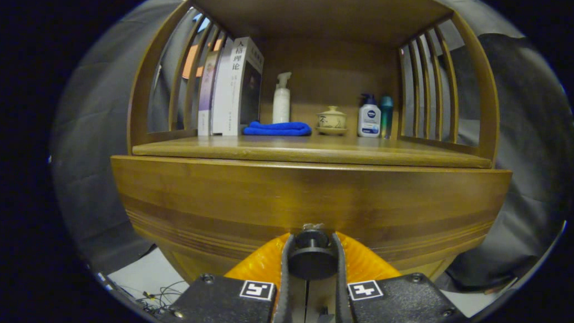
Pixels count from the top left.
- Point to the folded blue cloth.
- (278, 128)
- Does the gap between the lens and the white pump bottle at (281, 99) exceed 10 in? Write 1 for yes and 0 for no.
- 1
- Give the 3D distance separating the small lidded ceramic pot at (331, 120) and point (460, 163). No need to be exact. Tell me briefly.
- Straight line: 12 in.
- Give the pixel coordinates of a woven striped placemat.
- I can't spot any woven striped placemat.
